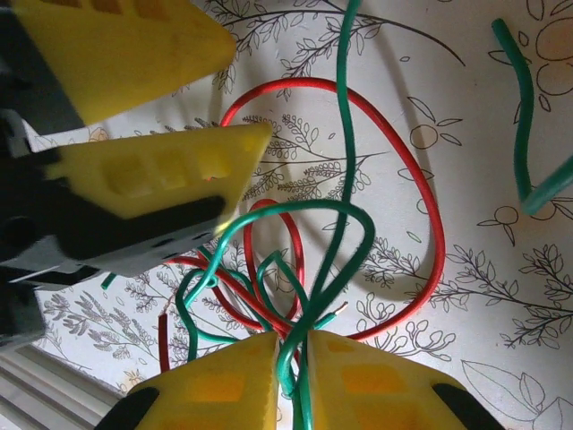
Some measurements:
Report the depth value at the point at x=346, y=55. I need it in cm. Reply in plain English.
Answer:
The camera sees the point at x=346, y=55 at a depth of 11.6 centimetres.
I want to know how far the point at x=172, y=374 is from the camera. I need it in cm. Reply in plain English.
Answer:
The camera is separated from the point at x=172, y=374 by 6.8 centimetres.
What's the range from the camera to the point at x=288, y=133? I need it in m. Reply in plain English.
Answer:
The point at x=288, y=133 appears at a camera distance of 0.135 metres.
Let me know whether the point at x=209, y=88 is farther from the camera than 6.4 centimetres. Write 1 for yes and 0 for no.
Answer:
1
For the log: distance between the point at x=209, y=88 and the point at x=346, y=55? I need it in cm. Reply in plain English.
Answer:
The actual distance between the point at x=209, y=88 and the point at x=346, y=55 is close to 6.2 centimetres.
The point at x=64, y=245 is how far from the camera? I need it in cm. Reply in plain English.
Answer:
The camera is separated from the point at x=64, y=245 by 7.2 centimetres.
